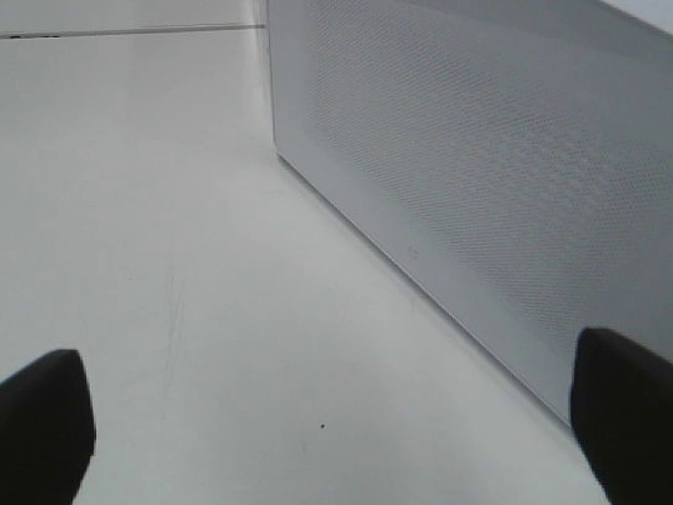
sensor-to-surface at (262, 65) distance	653 millimeters
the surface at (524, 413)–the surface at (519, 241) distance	126 millimeters
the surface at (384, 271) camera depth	473 millimeters
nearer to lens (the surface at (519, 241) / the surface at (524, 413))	The surface at (519, 241)
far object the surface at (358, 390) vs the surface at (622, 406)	The surface at (358, 390)
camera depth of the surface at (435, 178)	375 millimeters
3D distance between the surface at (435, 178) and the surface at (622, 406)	280 millimeters
